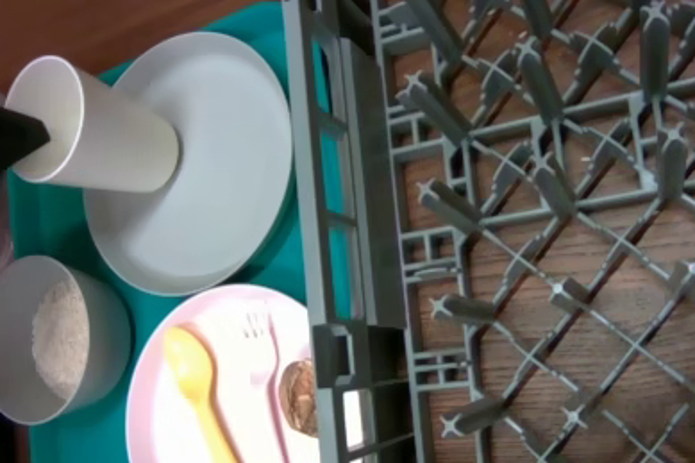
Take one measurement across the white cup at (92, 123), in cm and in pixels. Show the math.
Actual size ≈ 6.9 cm
Edges: (86, 187), (97, 79)
Size in pixels = sqrt((97 - 86)^2 + (187 - 79)^2) = 109 px
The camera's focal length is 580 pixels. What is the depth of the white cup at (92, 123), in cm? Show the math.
Distance = focal length * actual size / size in pixels = 580 * 6.9 / 109 = 36.7 cm
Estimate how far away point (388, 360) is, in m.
0.326
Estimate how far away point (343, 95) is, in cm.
31.1
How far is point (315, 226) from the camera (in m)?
0.270
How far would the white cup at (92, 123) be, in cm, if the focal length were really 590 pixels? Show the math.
Distance = focal length * actual size / size in pixels = 590 * 6.9 / 109 = 37.3 cm
